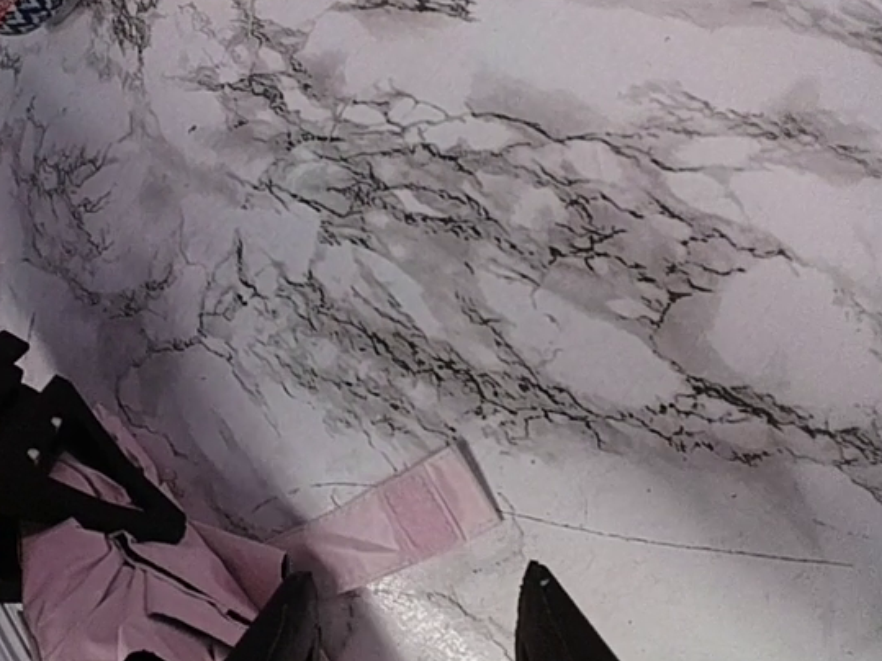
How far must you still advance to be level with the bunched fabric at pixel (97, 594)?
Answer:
~33mm.
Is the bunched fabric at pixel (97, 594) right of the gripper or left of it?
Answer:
Left.
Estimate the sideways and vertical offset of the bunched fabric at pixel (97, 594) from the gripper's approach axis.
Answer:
Left by 104mm, then down by 61mm.
